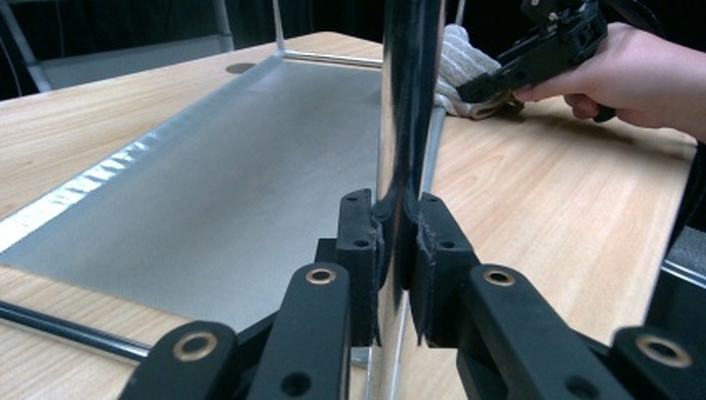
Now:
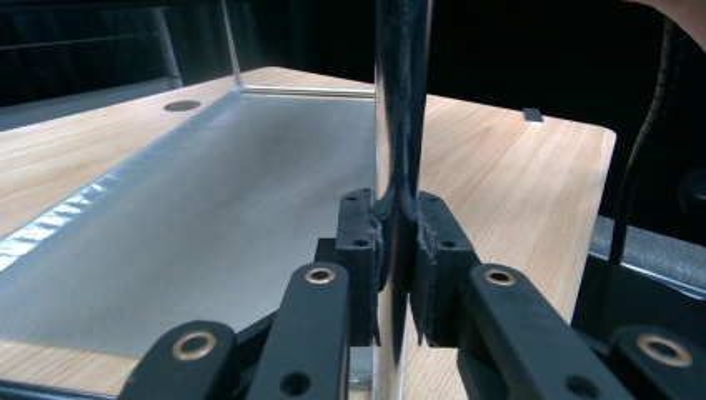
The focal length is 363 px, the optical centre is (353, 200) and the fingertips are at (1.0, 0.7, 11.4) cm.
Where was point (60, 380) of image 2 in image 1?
[98, 325]
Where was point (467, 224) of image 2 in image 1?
[531, 215]
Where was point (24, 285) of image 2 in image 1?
[72, 232]
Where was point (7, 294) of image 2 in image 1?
[58, 238]
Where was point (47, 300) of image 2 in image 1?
[90, 248]
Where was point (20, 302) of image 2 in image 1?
[68, 247]
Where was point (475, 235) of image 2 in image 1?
[541, 227]
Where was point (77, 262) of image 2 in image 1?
[120, 216]
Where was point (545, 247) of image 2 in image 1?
[615, 247]
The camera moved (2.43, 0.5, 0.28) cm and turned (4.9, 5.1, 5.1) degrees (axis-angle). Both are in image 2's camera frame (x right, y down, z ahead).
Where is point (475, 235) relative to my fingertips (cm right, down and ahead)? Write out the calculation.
Match in image 1: (541, 227)
Lens distortion: small
Without the rotation = (541, 227) rotated by (-4.9, -5.1, -5.1) degrees = (506, 242)
Disparity in x = 506 − 475 = 31 px
Pixels from centre = 506 − 353 = 153 px
Depth = (focal length × move right − pixels from centre × move ahead) ÷ disparity = (363 × 2.43 − 153 × 0.28) ÷ 31 = (882.09 − 42.84) ÷ 31 = 839.25 ÷ 31 = 27.1 cm
Right of the camera = (x − centre x) × depth ÷ focal length = (475 − 353) × 27.1 ÷ 363 = 9.1 cm
Down from the camera = (y − centre y) × depth ÷ focal length = (235 − 200) × 27.1 ÷ 363 = 2.6 cm
From the fingertips = (right, down, depth) − fingertips = (9.1, 2.6, 27.1) − (1.0, 0.7, 11.4) = (8.1, 1.9, 15.7) cm
Is that point where the fingertips would close? no
